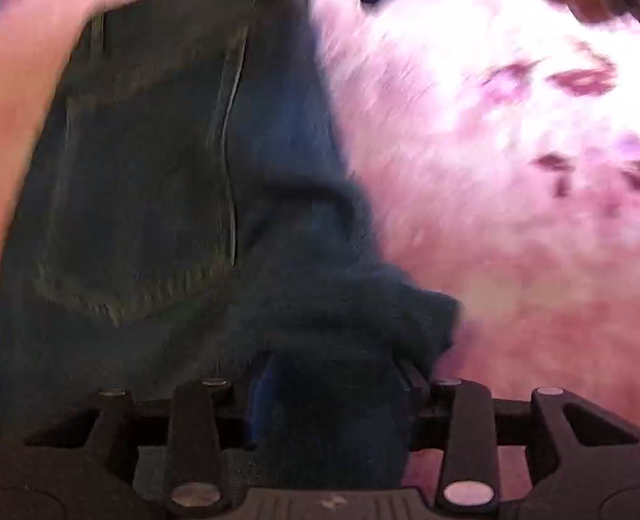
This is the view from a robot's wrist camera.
I need to know which of the spot at pixel (10, 169) and the spot at pixel (635, 70) is farther from the camera.
=> the spot at pixel (10, 169)
I need to know which of the spot at pixel (607, 168) and the spot at pixel (391, 78) is farther from the camera.
=> the spot at pixel (391, 78)
I need to know which of the spot at pixel (350, 117) and the pink blanket at (559, 199) is farther from the camera.
=> the spot at pixel (350, 117)
Estimate the distance from the camera to the spot at pixel (54, 310). [mm]
=> 241 millimetres
What's the range from the camera to the spot at pixel (547, 125)? [mm]
=> 251 millimetres
